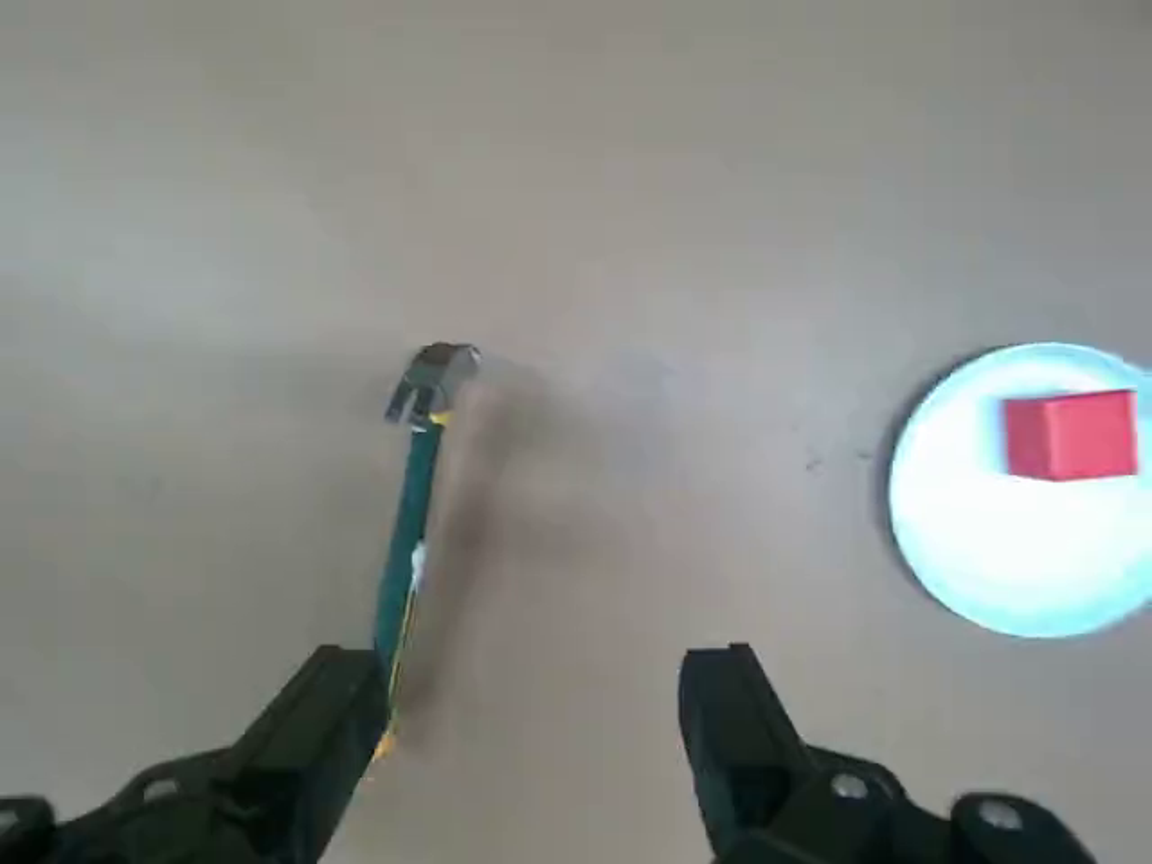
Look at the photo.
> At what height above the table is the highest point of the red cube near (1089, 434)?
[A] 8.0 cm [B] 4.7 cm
[B]
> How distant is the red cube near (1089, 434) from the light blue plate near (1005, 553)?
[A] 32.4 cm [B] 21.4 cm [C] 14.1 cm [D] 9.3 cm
[D]
